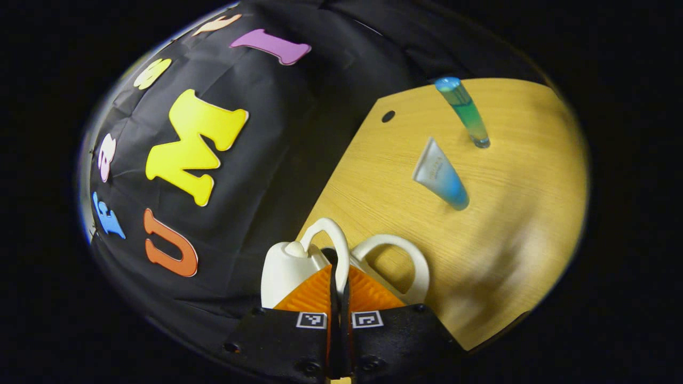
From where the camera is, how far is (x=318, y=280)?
4.19 inches

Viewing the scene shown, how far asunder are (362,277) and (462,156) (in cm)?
28.6

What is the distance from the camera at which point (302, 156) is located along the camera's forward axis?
51.3 centimetres

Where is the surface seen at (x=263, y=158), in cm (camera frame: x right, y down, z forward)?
(-22.9, -12.1, 45.9)

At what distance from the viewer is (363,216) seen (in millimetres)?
381

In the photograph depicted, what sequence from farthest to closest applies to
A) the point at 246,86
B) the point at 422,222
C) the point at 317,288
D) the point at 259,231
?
the point at 259,231 → the point at 246,86 → the point at 422,222 → the point at 317,288

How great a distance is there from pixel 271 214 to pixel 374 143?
413 millimetres

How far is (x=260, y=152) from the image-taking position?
448 millimetres

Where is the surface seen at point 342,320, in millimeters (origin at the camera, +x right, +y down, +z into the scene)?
(1, 77, 66)

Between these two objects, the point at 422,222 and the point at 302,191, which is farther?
the point at 302,191

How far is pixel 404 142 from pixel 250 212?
50.4cm

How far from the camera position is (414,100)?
41.3 cm

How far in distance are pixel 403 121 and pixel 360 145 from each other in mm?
169

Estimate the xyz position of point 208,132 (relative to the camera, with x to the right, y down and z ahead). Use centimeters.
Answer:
(-39.3, -20.8, 35.7)

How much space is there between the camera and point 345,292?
9.3 centimetres

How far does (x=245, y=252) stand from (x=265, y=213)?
0.189 m

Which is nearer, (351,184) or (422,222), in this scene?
(422,222)

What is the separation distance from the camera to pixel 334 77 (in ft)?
1.502

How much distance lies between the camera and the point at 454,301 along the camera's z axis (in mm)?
140

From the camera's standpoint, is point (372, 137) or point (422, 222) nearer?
point (422, 222)

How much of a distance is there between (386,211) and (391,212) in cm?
1.4

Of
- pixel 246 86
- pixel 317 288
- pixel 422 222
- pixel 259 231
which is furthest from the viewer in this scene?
pixel 259 231

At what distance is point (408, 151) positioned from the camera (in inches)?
14.19
